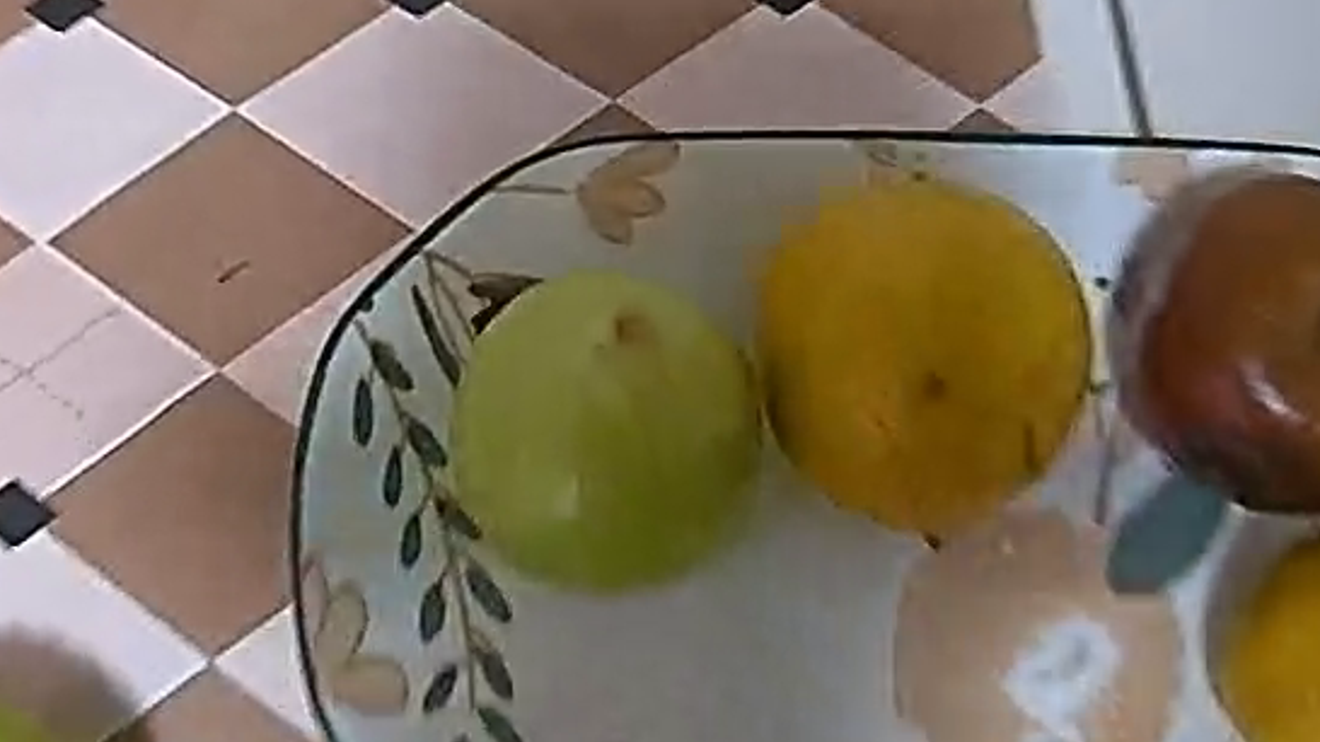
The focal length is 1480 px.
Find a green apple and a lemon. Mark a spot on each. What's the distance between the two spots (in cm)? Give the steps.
Green apple: at (610, 421), depth ≈ 23.4 cm
Lemon: at (917, 312), depth ≈ 24.0 cm
Difference in the image plane ≈ 5.4 cm
Depth difference = 24.0 − 23.4 = 0.6 cm
Distance = √(difference in the image plane² + depth difference²) = √(5.4² + 0.6²) = 5.4 cm
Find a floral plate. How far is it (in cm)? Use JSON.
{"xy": [852, 738], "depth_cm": 27.5}
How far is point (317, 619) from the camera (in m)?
0.26
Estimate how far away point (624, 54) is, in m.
0.33
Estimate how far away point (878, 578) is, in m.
0.29
